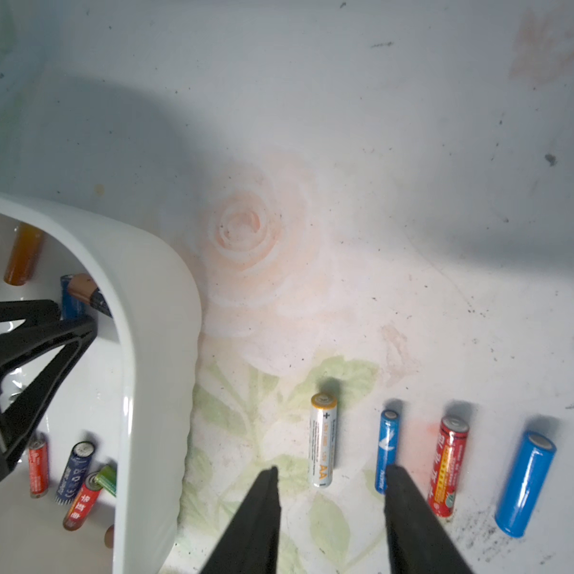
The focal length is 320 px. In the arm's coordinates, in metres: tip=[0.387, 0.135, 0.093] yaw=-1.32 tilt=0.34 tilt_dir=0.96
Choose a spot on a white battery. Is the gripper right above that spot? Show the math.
White battery: at (324, 403)
Spot straight below the gripper: (358, 363)
Gap right in the image ≈ -0.017 m
Gap up in the image ≈ -0.019 m
Image right, in the arm's axes = (cos(yaw), sin(yaw)) = (cos(-1.32), sin(-1.32)) = (0.248, -0.969)
Image up, in the arm's axes = (-sin(yaw), cos(yaw)) = (0.969, 0.248)
Move = gap right · image right + gap up · image up = -0.017 · (0.248, -0.969) + (-0.019) · (0.969, 0.248) = (-0.023, 0.012) m
Goal = tip + move = (0.387, 0.135) + (-0.023, 0.012) = (0.364, 0.147) m
Length of the move = √((-0.023)² + 0.012²) = 0.026 m
Lined up (within 0.02 m)? 0.026 ≥ 0.02, so no
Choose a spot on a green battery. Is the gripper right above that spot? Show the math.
Green battery: at (107, 473)
Spot straight below the gripper: (358, 363)
Gap right in the image ≈ -0.172 m
Gap up in the image ≈ -0.089 m
Image right, in the arm's axes = (cos(yaw), sin(yaw)) = (cos(-1.32), sin(-1.32)) = (0.248, -0.969)
Image up, in the arm's axes = (-sin(yaw), cos(yaw)) = (0.969, 0.248)
Move = gap right · image right + gap up · image up = -0.172 · (0.248, -0.969) + (-0.089) · (0.969, 0.248) = (-0.129, 0.145) m
Goal = tip + move = (0.387, 0.135) + (-0.129, 0.145) = (0.258, 0.280) m
Length of the move = √((-0.129)² + 0.145²) = 0.194 m
Lined up (within 0.02 m)? 0.194 ≥ 0.02, so no
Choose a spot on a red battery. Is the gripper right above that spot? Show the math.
Red battery: at (455, 429)
Spot straight below the gripper: (358, 363)
Gap right in the image ≈ 0.050 m
Gap up in the image ≈ -0.024 m
Image right, in the arm's axes = (cos(yaw), sin(yaw)) = (cos(-1.32), sin(-1.32)) = (0.248, -0.969)
Image up, in the arm's axes = (-sin(yaw), cos(yaw)) = (0.969, 0.248)
Move = gap right · image right + gap up · image up = 0.050 · (0.248, -0.969) + (-0.024) · (0.969, 0.248) = (-0.011, -0.054) m
Goal = tip + move = (0.387, 0.135) + (-0.011, -0.054) = (0.376, 0.081) m
Length of the move = √((-0.011)² + (-0.054)²) = 0.055 m
Lined up (within 0.02 m)? 0.055 ≥ 0.02, so no
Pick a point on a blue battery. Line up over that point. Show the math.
Blue battery: at (537, 449)
Spot straight below the gripper: (358, 363)
Gap right in the image ≈ 0.086 m
Gap up in the image ≈ -0.027 m
Image right, in the arm's axes = (cos(yaw), sin(yaw)) = (cos(-1.32), sin(-1.32)) = (0.248, -0.969)
Image up, in the arm's axes = (-sin(yaw), cos(yaw)) = (0.969, 0.248)
Move = gap right · image right + gap up · image up = 0.086 · (0.248, -0.969) + (-0.027) · (0.969, 0.248) = (-0.005, -0.090) m
Goal = tip + move = (0.387, 0.135) + (-0.005, -0.090) = (0.382, 0.045) m
Length of the move = √((-0.005)² + (-0.090)²) = 0.090 m
Lined up already (within 0.02 m)? 0.090 ≥ 0.02, so no
